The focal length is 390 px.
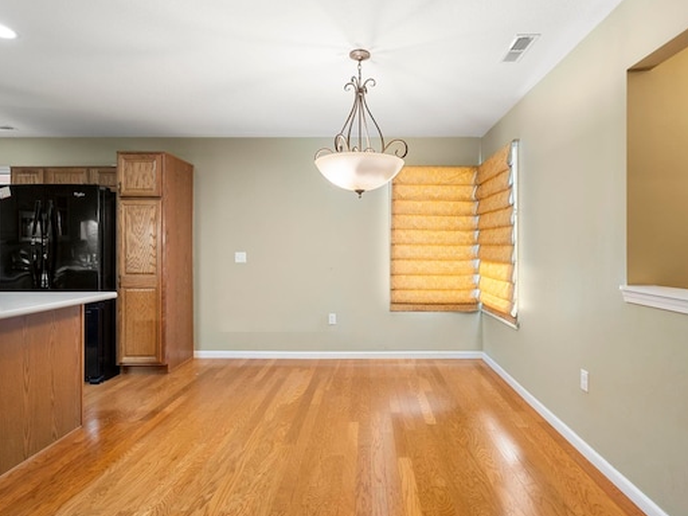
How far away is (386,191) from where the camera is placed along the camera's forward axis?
13.7ft

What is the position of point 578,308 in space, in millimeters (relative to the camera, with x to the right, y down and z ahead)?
(1394, 298, 2257)

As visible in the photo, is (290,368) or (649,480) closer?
(649,480)

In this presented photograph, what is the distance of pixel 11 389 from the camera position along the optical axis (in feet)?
7.14

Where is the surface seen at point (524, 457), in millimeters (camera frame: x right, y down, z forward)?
(1017, 1118, 2159)

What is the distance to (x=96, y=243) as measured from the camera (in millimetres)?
3681

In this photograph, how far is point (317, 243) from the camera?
4244 millimetres

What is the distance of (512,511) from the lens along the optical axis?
5.65 ft

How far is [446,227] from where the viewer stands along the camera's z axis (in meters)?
4.11

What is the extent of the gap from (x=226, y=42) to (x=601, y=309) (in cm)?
260

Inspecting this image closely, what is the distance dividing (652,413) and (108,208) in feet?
14.2

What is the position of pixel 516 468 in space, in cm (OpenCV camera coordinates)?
(92, 112, 205)

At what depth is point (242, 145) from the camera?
4280mm

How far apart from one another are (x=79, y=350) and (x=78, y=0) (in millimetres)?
2039

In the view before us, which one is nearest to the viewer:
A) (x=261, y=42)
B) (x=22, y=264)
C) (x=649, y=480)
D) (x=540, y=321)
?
(x=649, y=480)

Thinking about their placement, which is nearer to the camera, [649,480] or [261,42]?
[649,480]

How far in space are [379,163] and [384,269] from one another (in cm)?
223

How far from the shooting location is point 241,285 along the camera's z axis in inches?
170

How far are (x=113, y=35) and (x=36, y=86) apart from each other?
4.05ft

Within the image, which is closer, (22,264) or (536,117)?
(536,117)

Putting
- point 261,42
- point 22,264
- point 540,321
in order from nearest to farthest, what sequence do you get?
point 261,42, point 540,321, point 22,264

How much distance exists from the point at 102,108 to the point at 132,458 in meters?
2.84

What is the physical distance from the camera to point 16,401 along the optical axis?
2206mm
